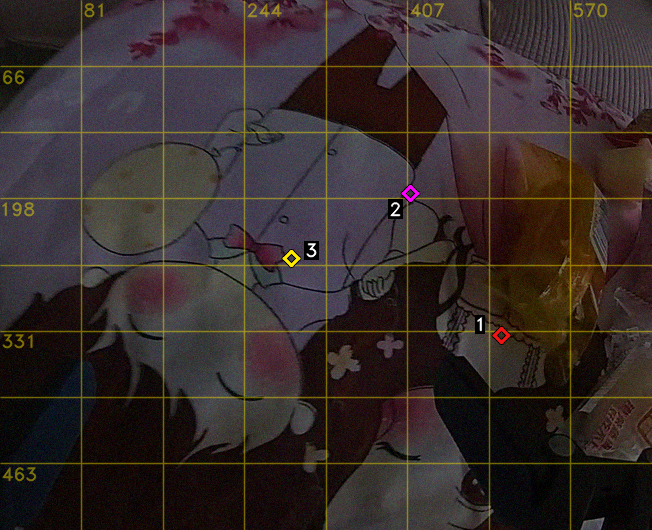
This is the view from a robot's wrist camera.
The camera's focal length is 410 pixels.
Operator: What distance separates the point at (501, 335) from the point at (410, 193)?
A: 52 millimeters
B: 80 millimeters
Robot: B
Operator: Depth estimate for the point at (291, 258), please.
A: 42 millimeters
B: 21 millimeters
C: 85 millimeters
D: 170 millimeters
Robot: D
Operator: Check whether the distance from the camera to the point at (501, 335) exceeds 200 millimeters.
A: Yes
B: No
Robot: B
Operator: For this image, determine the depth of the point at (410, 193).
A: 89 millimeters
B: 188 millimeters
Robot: B
